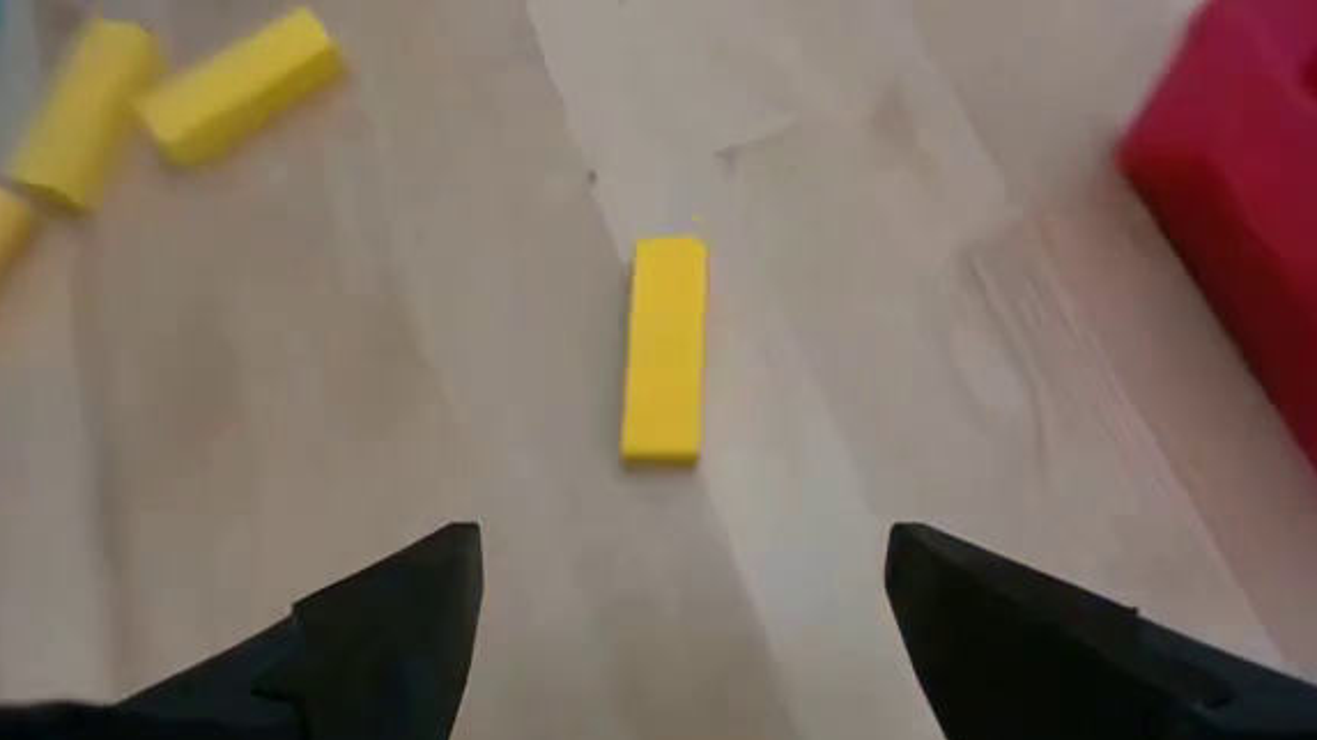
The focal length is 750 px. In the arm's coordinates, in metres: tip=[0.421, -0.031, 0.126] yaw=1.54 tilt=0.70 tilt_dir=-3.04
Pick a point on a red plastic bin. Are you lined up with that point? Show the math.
Red plastic bin: at (1233, 162)
Where the gripper would land if it went straight down: (698, 613)
Error right in the image ≈ 0.166 m
Error up in the image ≈ 0.129 m
Image right, in the arm's axes = (cos(yaw), sin(yaw)) = (cos(1.54), sin(1.54)) = (0.031, 1.000)
Image up, in the arm's axes = (-sin(yaw), cos(yaw)) = (-1.000, 0.031)
Move = error right · image right + error up · image up = 0.166 · (0.031, 1.000) + 0.129 · (-1.000, 0.031) = (-0.124, 0.170) m
Target = tip + move = (0.421, -0.031) + (-0.124, 0.170) = (0.297, 0.139) m
Distance to move = √((-0.124)² + 0.170²) = 0.210 m
Lined up (within 0.02 m)? 0.210 ≥ 0.02, so no
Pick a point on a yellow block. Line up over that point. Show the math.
Yellow block: at (233, 93)
Where the gripper would land if it went straight down: (698, 613)
Error right in the image ≈ -0.171 m
Error up in the image ≈ 0.189 m
Image right, in the arm's axes = (cos(yaw), sin(yaw)) = (cos(1.54), sin(1.54)) = (0.031, 1.000)
Image up, in the arm's axes = (-sin(yaw), cos(yaw)) = (-1.000, 0.031)
Move = error right · image right + error up · image up = -0.171 · (0.031, 1.000) + 0.189 · (-1.000, 0.031) = (-0.194, -0.165) m
Target = tip + move = (0.421, -0.031) + (-0.194, -0.165) = (0.227, -0.196) m
Distance to move = √((-0.194)² + (-0.165)²) = 0.255 m
Already lined up (within 0.02 m)? 0.255 ≥ 0.02, so no
